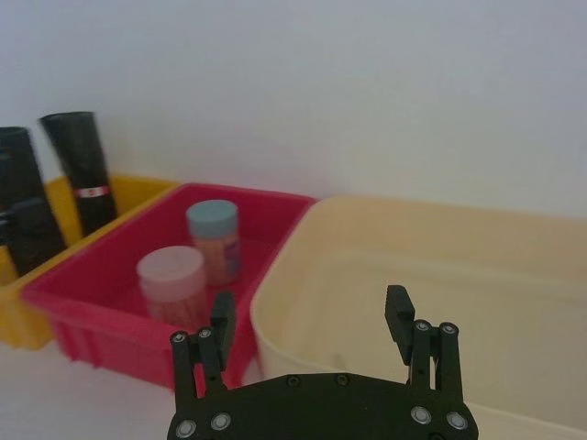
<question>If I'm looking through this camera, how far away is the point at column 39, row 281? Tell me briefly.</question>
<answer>Around 0.283 m.</answer>
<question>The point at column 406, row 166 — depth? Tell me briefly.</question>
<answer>Depth: 0.391 m.</answer>
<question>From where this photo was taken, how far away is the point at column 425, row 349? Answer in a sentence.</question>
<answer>I'd say 0.139 m.</answer>
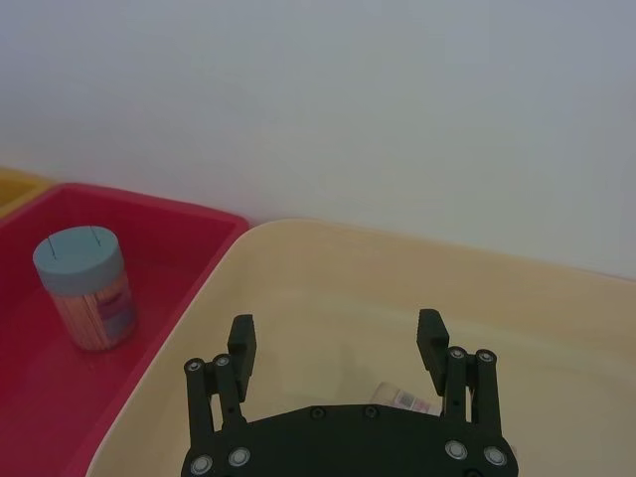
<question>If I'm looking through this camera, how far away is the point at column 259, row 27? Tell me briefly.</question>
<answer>Around 0.252 m.</answer>
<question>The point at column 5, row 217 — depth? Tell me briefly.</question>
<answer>Depth: 0.293 m.</answer>
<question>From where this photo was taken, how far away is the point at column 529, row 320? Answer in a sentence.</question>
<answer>I'd say 0.320 m.</answer>
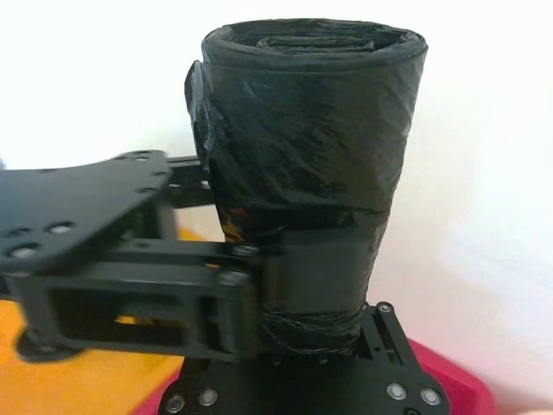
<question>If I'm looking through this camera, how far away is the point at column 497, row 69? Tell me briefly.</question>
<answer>Around 0.166 m.</answer>
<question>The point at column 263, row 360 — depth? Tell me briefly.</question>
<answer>Depth: 0.110 m.</answer>
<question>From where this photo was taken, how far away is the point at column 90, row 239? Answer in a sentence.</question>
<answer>I'd say 0.072 m.</answer>
